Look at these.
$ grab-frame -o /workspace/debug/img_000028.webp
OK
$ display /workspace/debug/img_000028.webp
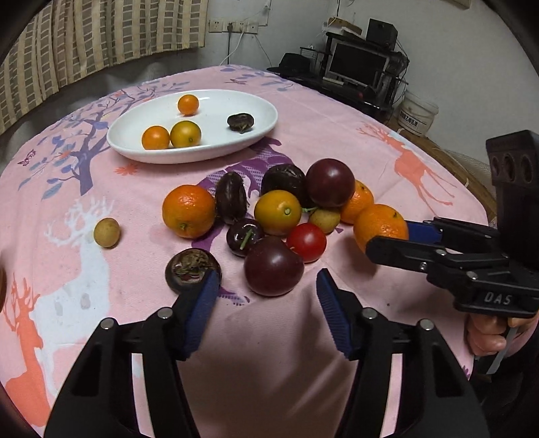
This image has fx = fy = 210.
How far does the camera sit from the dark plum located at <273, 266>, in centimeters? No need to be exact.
12 centimetres.
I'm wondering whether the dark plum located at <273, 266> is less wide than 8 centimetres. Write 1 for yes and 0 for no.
1
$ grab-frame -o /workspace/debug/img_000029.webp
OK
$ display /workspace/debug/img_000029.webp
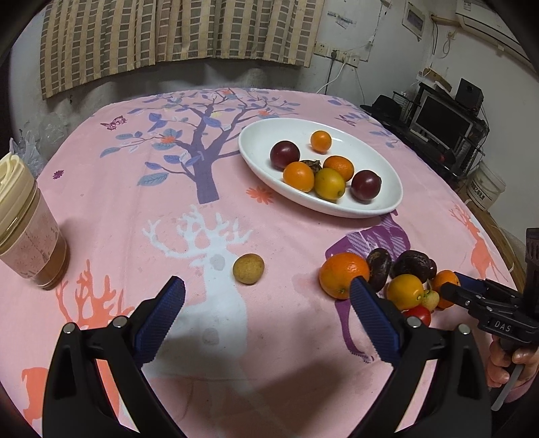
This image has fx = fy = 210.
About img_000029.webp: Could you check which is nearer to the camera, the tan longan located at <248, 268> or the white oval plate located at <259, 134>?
The tan longan, it seems.
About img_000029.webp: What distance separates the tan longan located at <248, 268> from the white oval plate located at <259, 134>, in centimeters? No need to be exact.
Estimated: 24 centimetres.
